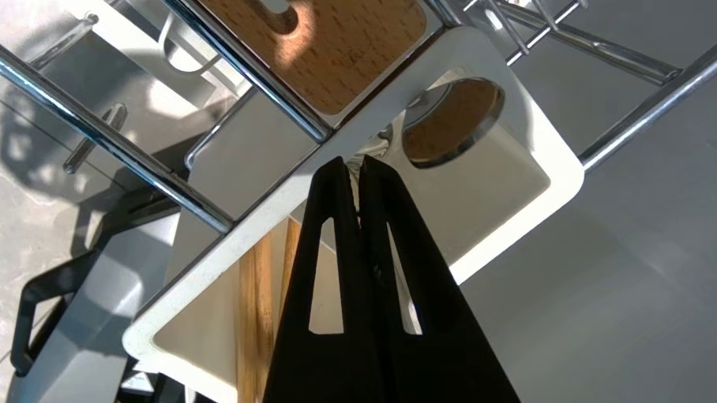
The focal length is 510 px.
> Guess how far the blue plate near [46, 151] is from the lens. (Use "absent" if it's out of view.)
absent
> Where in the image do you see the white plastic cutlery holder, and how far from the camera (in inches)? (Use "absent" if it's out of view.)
[544, 171], 7.1 inches
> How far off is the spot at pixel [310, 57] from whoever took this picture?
about 5.7 inches
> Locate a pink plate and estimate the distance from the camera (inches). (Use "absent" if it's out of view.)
absent
